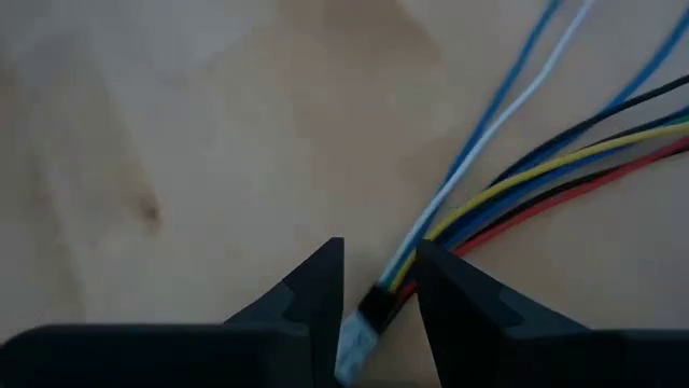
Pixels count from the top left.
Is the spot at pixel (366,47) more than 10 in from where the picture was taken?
Nope
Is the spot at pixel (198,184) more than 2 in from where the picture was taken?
Yep
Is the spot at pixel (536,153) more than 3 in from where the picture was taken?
Yep
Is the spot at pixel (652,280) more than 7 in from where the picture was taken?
Nope
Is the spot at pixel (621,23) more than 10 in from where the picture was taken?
Nope
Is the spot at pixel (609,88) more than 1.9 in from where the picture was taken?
Yep
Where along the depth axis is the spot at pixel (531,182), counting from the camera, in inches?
4.5
